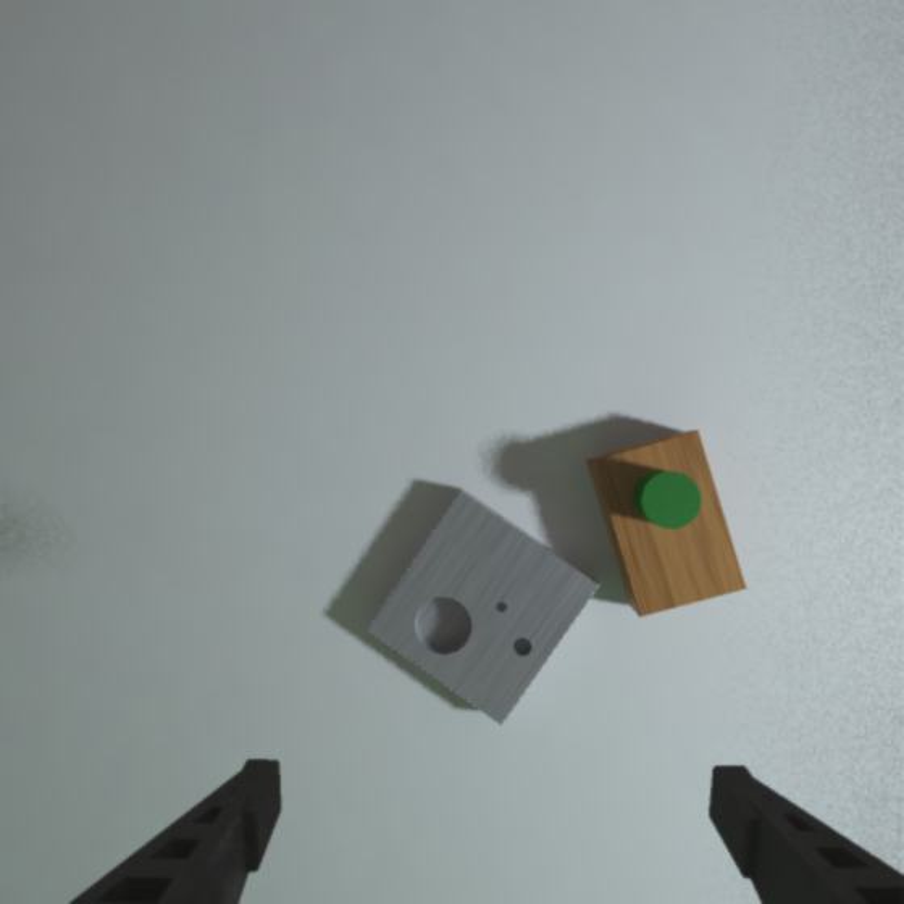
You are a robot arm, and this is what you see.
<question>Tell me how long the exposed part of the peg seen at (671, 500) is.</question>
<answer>~1.5 cm</answer>
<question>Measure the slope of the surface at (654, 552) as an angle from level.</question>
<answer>~0 degrees</answer>
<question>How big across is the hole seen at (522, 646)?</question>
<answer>~0.8 cm</answer>
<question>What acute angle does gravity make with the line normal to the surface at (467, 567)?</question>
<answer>~0 degrees</answer>
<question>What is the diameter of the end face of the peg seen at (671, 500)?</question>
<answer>~2.1 cm</answer>
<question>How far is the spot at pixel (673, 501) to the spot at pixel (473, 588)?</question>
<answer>~8.7 cm</answer>
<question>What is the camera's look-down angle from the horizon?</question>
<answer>~86 degrees</answer>
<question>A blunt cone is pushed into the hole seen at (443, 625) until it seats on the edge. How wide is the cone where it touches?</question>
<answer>~2.4 cm</answer>
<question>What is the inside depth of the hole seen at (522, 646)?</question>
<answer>~0.6 cm</answer>
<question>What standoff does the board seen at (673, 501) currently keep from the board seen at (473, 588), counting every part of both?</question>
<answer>~1.1 cm</answer>
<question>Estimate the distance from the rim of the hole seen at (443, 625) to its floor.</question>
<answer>~0.9 cm</answer>
